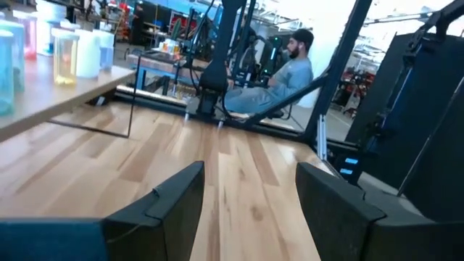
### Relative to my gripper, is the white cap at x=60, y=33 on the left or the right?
left

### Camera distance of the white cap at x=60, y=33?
26.8cm

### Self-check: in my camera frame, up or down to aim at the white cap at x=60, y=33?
up

